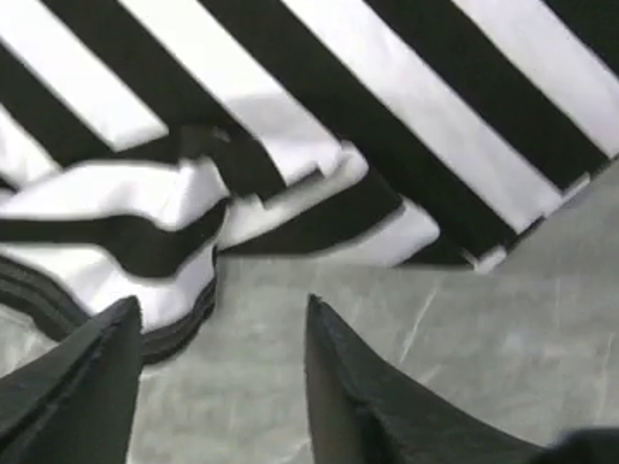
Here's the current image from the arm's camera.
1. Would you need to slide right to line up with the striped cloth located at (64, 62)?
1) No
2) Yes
1) No
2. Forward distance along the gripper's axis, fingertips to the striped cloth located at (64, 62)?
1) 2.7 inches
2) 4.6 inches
2) 4.6 inches
